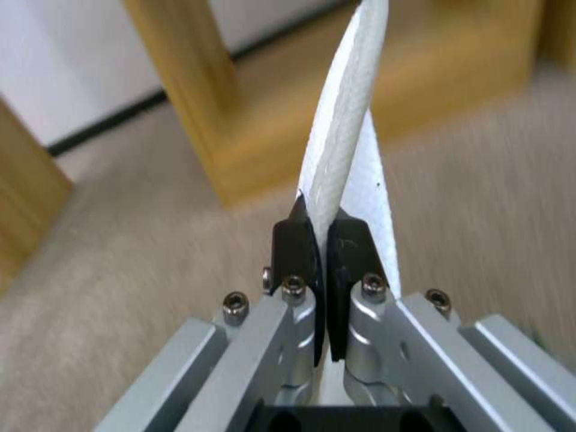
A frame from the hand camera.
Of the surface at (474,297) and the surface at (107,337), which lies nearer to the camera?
Looking at the surface at (474,297) and the surface at (107,337), the camera sits closer to the surface at (474,297).

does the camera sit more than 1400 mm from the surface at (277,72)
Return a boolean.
false

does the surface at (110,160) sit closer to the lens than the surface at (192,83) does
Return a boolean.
false

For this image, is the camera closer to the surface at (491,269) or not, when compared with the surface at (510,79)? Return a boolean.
true

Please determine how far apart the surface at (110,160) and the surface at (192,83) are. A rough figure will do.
The segment joining the surface at (110,160) and the surface at (192,83) has a length of 613 mm.

